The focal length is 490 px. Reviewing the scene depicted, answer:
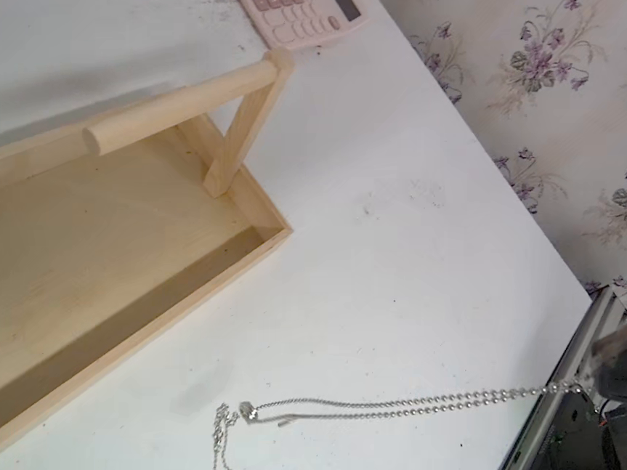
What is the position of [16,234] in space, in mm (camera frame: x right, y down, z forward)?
(-201, 1, 347)

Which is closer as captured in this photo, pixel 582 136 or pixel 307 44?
pixel 307 44

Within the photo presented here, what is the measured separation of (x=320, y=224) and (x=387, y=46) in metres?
0.327

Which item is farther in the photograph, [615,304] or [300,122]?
[615,304]

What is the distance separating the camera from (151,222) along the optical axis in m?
0.400

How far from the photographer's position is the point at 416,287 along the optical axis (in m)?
0.517

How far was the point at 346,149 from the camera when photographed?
0.559 m

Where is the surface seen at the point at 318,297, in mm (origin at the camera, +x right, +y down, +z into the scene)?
(6, 55, 449)

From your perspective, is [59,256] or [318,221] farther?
[318,221]

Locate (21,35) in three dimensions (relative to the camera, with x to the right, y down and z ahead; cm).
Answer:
(-23.5, -15.0, 42.1)

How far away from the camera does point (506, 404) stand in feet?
1.668

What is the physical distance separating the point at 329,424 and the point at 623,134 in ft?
1.790

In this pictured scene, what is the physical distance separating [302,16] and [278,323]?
0.358 metres

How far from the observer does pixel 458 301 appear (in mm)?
539

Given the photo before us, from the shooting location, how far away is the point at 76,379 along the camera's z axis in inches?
11.61

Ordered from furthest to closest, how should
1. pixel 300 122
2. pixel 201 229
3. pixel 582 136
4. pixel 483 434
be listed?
pixel 582 136 → pixel 300 122 → pixel 483 434 → pixel 201 229

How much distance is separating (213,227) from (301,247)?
0.087 metres

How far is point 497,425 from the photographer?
487 millimetres

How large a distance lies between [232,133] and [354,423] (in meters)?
0.245

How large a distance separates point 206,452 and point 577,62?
2.100 feet

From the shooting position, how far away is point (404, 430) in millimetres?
430

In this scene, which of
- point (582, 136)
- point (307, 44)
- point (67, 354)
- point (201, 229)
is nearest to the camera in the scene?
point (67, 354)

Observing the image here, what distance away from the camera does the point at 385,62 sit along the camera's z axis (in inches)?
26.51
